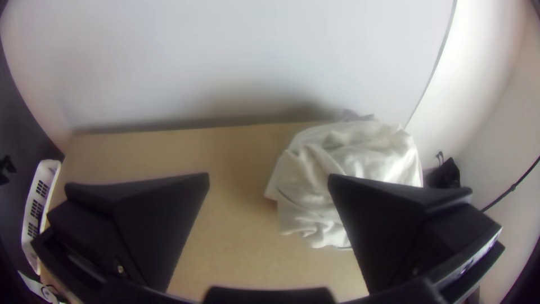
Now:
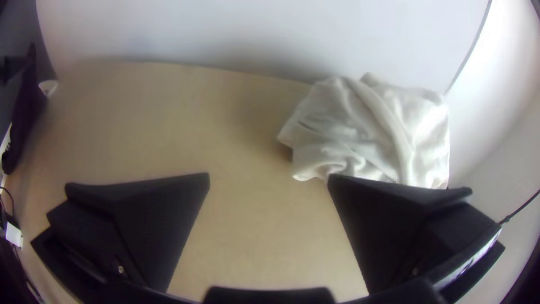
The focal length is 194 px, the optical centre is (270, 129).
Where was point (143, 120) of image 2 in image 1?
hidden
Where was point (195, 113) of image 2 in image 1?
hidden
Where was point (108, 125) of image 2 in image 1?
hidden
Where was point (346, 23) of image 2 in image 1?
[311, 50]
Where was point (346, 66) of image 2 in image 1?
[321, 88]
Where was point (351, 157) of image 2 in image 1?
[320, 223]
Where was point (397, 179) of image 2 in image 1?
hidden
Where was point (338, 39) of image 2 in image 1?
[307, 67]
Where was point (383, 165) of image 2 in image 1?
hidden
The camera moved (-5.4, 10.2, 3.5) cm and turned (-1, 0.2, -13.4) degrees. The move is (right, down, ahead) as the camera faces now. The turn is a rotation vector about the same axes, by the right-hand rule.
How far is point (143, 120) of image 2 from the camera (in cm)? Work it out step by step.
In image 1: hidden, so can't triangulate
Depth by eye ≈ 34.7 cm
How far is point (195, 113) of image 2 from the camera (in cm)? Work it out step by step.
In image 1: hidden, so can't triangulate
Depth by eye ≈ 37.9 cm
